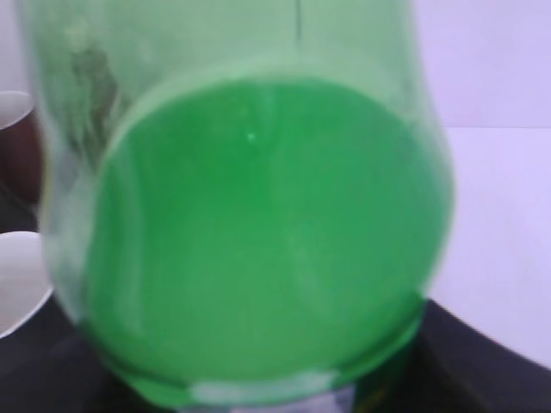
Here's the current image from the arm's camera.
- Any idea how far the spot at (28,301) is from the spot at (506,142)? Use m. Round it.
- My estimate is 0.41 m.
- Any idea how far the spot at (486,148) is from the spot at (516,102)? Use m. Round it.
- My estimate is 0.06 m.
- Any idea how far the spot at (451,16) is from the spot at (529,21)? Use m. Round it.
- My estimate is 0.07 m.
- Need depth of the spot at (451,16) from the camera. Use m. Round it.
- The depth is 0.38 m.
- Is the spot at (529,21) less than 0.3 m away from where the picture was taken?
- no
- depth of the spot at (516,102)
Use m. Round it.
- 0.42 m, roughly.
